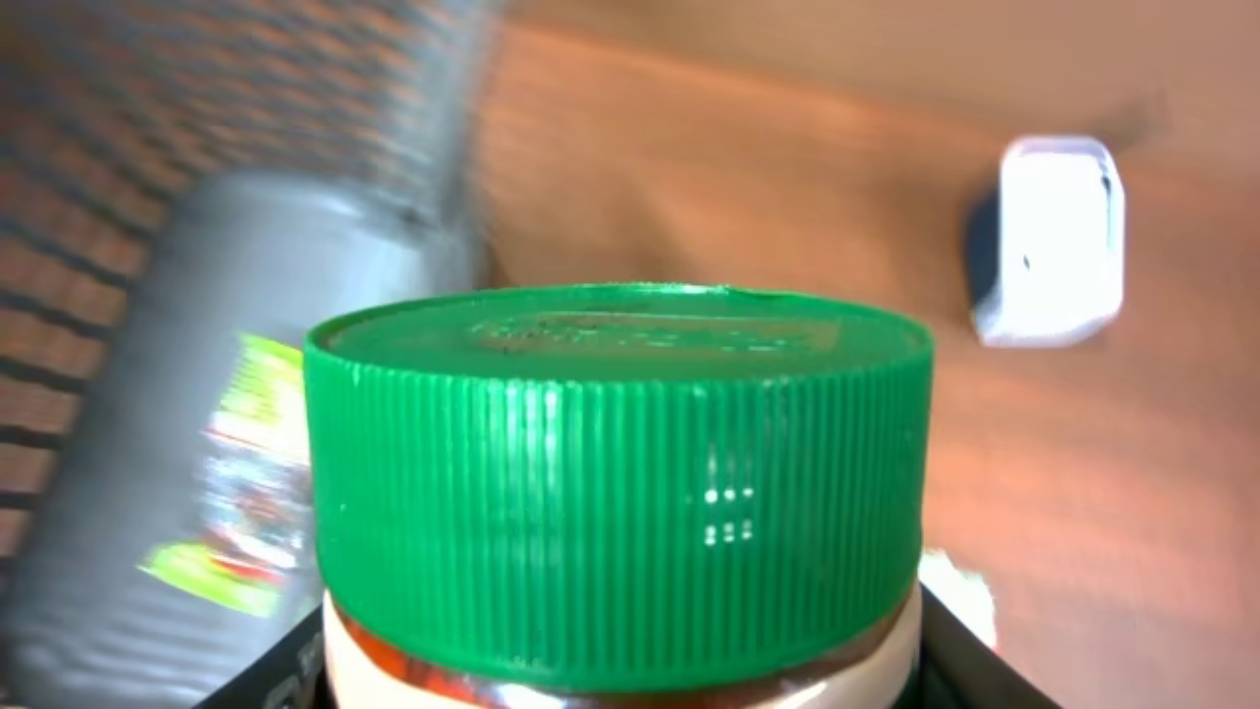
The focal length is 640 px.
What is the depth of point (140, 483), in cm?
41.7
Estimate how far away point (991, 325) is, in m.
0.502
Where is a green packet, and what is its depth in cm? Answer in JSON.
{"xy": [233, 473], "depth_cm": 42.7}
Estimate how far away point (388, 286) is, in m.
0.470
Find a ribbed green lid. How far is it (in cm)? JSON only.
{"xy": [621, 473], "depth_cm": 5.1}
